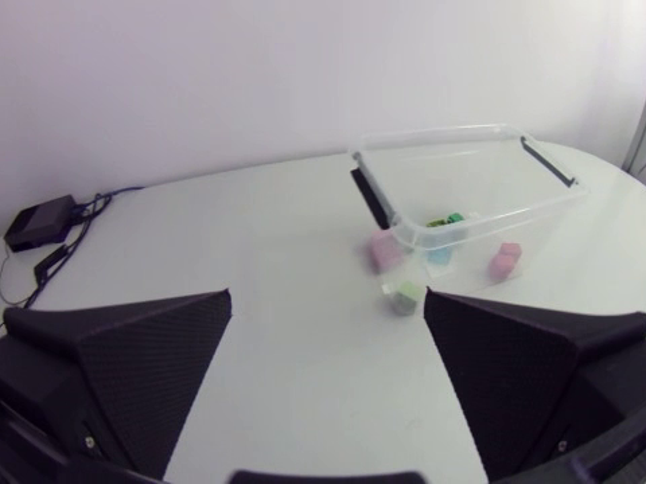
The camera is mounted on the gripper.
The range from the camera to the spot at pixel [493, 406] is 6.2 centimetres.
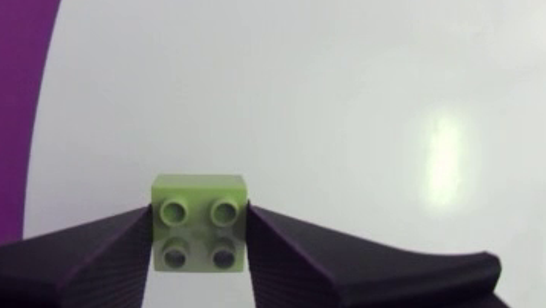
The range from the camera to the spot at pixel [372, 129] is 22.9 centimetres.
